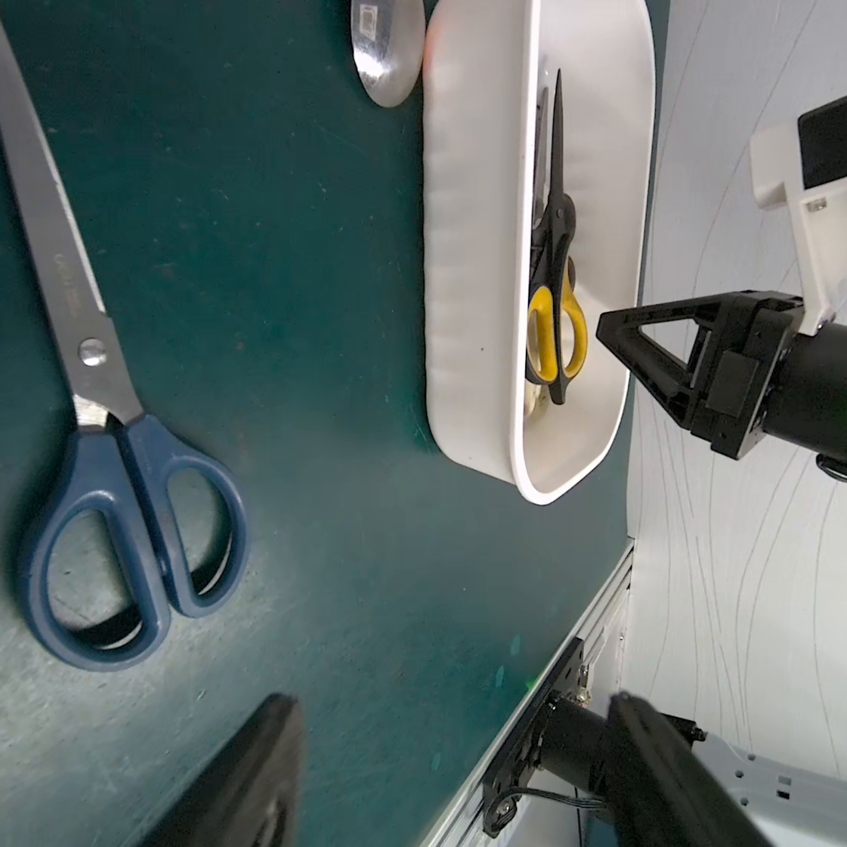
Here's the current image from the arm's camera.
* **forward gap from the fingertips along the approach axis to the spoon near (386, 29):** 18.5 cm
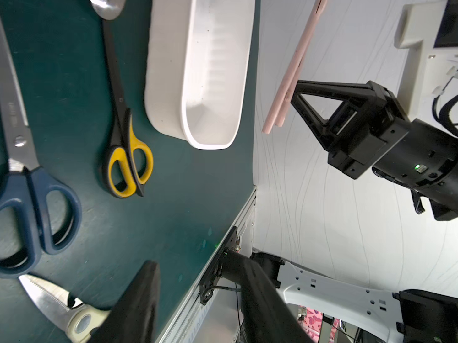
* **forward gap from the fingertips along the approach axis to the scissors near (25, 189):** 5.7 cm
